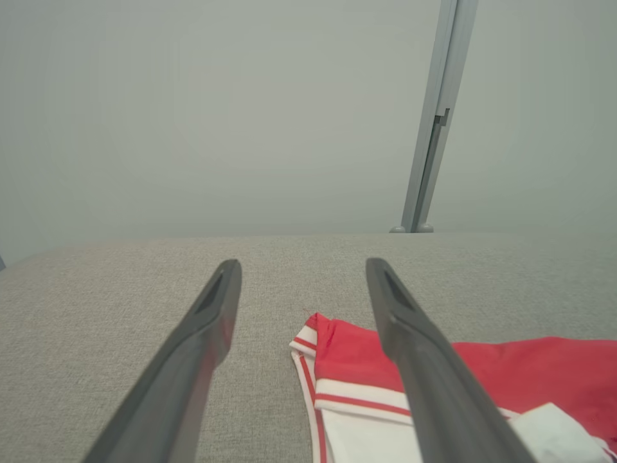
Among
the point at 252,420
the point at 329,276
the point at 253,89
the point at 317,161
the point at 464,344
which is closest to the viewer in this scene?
the point at 252,420

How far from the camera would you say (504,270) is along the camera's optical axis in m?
0.352

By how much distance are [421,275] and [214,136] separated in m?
0.499

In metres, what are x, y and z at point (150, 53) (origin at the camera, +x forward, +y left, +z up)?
(0.572, 0.286, 0.323)

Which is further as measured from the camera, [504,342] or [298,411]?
[504,342]

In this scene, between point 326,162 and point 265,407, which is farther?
point 326,162

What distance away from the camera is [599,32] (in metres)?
0.602

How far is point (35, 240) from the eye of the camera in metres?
0.710

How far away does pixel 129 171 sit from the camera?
2.166ft

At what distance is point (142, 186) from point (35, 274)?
0.358 metres

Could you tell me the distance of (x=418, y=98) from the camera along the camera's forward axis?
0.640m

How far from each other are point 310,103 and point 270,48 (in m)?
0.120

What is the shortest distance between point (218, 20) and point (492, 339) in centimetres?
63.8

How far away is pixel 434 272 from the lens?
0.345 m

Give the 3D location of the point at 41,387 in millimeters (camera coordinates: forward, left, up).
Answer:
(213, 191, -111)

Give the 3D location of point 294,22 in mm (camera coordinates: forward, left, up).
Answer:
(570, 24, 376)

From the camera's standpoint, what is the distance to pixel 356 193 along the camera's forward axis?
719 millimetres

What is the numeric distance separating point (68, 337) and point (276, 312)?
0.177m

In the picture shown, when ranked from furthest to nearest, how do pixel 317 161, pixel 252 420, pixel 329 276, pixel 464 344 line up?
pixel 317 161 → pixel 329 276 → pixel 464 344 → pixel 252 420

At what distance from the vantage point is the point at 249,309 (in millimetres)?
286

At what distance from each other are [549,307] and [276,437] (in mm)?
282

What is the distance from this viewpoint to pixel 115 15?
543 mm
